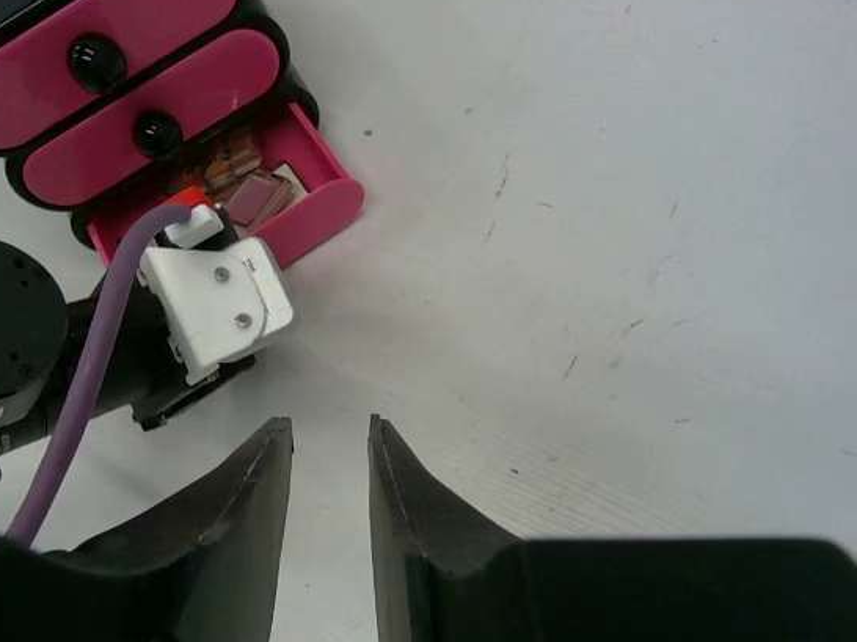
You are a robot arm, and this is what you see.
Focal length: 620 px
Identify whichever of the drawer at (223, 77) and the round black knob at (98, 65) lies farther from the camera.
[A] the round black knob
[B] the drawer
B
Not the length, the width: how wide is the round black knob at (98, 65)?
[A] 11 millimeters
[B] 18 millimeters
[C] 44 millimeters
[D] 28 millimeters
D
How much is the distance from the drawer at (223, 77) to the round black knob at (98, 65)?
[A] 82 millimeters
[B] 299 millimeters
[C] 43 millimeters
[D] 157 millimeters
A
